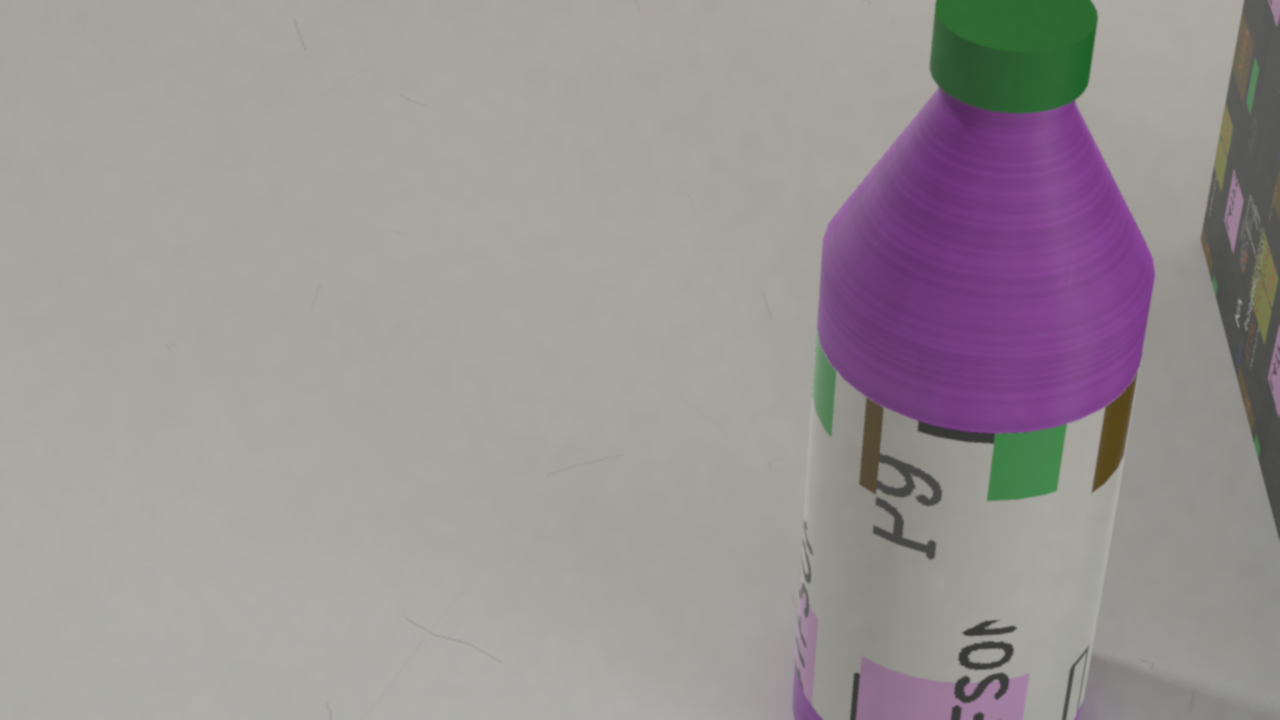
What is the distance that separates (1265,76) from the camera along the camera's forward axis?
0.634m

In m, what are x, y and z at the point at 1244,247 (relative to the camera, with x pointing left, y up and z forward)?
(-0.163, 0.030, 0.653)

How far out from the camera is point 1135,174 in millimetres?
739

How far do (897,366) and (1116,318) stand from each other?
0.043 meters

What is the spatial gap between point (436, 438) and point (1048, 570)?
0.653ft

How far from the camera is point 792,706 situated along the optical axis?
56.0 cm

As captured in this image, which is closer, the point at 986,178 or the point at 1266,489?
the point at 986,178

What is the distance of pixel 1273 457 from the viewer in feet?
2.016

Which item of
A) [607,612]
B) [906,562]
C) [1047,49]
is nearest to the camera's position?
[1047,49]

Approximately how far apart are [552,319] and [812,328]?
0.239 feet

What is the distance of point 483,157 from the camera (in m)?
0.744

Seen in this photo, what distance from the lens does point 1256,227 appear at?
640 mm

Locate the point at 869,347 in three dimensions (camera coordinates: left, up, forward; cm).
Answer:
(-4.4, 0.2, 46.9)

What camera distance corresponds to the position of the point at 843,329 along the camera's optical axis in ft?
1.556

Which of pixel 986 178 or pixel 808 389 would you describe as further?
pixel 808 389

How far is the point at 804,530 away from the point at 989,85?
124mm

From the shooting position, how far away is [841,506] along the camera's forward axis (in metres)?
0.498

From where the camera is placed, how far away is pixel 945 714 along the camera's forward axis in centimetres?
51.5

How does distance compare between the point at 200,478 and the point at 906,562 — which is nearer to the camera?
the point at 906,562

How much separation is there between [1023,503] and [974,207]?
0.211ft

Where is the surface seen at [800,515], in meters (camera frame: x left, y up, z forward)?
(-0.041, -0.039, 0.614)

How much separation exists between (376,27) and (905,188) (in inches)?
14.93

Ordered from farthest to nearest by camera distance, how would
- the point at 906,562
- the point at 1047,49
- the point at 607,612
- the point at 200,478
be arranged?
the point at 200,478
the point at 607,612
the point at 906,562
the point at 1047,49
